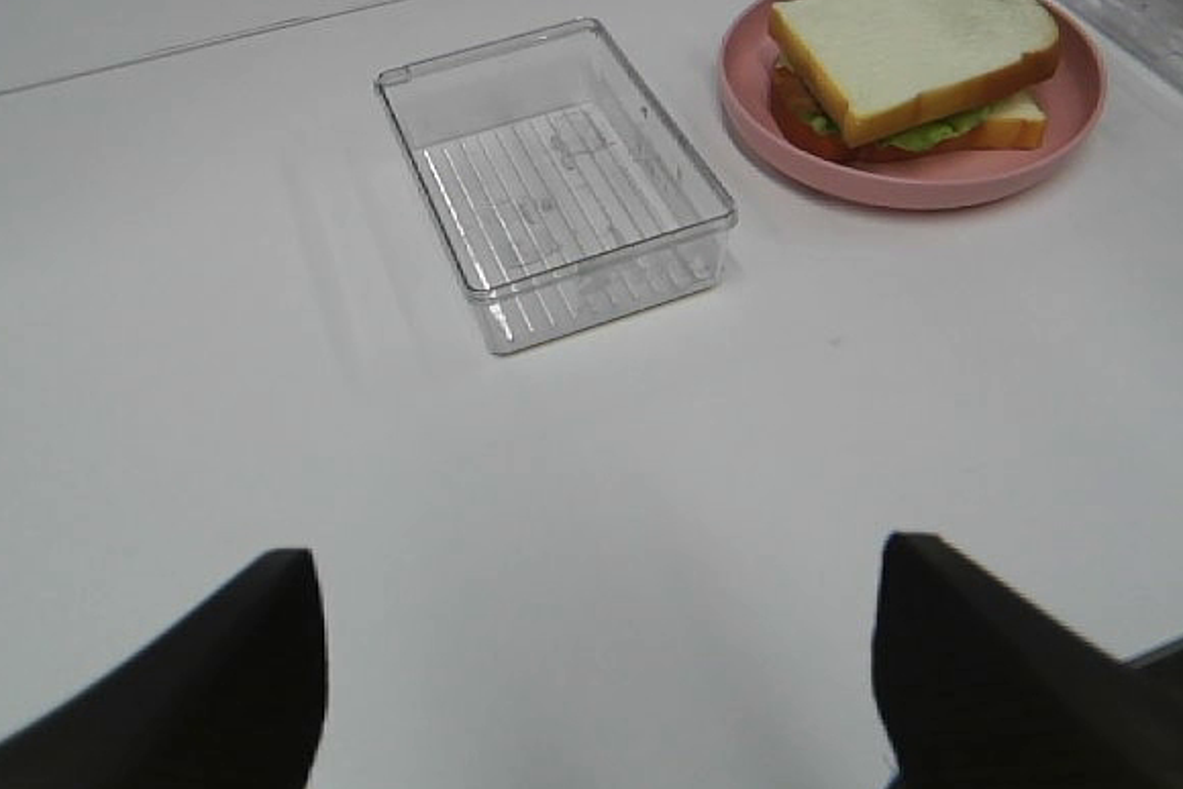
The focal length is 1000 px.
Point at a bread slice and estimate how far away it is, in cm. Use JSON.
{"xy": [896, 54], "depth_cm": 52.8}
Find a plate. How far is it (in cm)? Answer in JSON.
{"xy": [959, 178], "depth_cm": 53.3}
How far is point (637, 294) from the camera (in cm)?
48.0
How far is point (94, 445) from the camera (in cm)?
45.3
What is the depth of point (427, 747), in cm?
35.7
